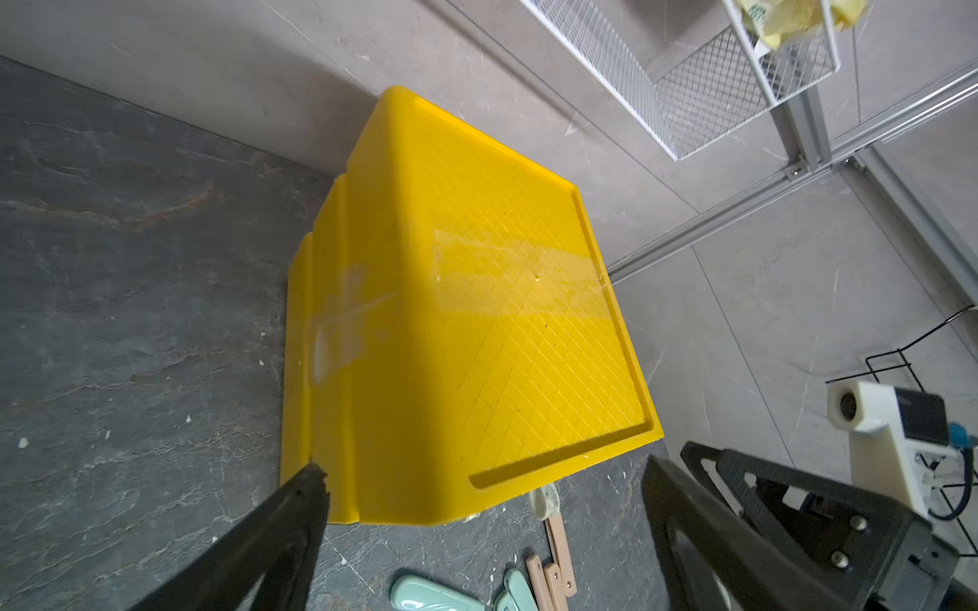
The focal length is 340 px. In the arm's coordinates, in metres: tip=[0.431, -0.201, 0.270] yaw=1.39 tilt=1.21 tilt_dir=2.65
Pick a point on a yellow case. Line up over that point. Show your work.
Yellow case: pixel (476, 317)
Where the gripper would land: (411, 502)
Gap right in the picture ≈ 0.015 m
Gap up in the picture ≈ 0.071 m
Picture right, in the arm's axes = (cos(yaw), sin(yaw)) = (cos(1.39), sin(1.39)) = (0.180, 0.984)
Picture up, in the arm's axes = (-sin(yaw), cos(yaw)) = (-0.984, 0.180)
Move = gap right * picture right + gap up * picture up = 0.015 * (0.180, 0.984) + 0.071 * (-0.984, 0.180) = (-0.067, 0.028) m
New position = tip + move = (0.431, -0.201) + (-0.067, 0.028) = (0.364, -0.173) m
Distance to move = sqrt((-0.067)^2 + 0.028^2) = 0.073 m
Lined up to begin with (within 0.02 m)? 0.073 >= 0.02, so no
